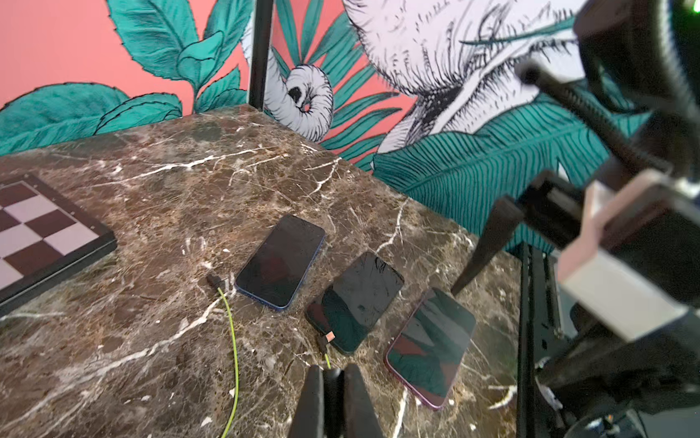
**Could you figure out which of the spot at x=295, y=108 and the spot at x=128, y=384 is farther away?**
The spot at x=295, y=108

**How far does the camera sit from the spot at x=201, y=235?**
Approximately 36.6 centimetres

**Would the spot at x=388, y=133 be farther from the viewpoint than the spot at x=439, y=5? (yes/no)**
Yes

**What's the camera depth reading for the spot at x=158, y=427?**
Approximately 21.5 centimetres

